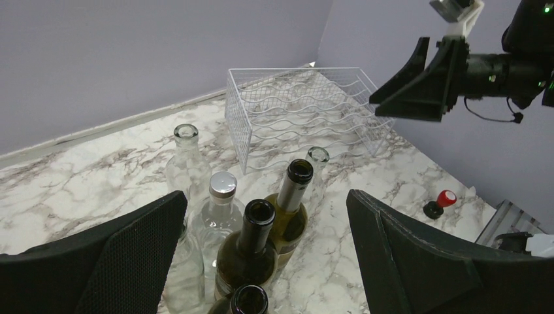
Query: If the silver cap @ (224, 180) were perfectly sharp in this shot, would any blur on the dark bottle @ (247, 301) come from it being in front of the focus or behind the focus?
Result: in front of the focus
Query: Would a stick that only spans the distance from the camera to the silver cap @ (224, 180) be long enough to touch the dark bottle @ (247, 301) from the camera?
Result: yes
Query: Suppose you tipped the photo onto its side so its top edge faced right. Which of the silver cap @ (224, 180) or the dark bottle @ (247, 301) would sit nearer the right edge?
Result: the silver cap
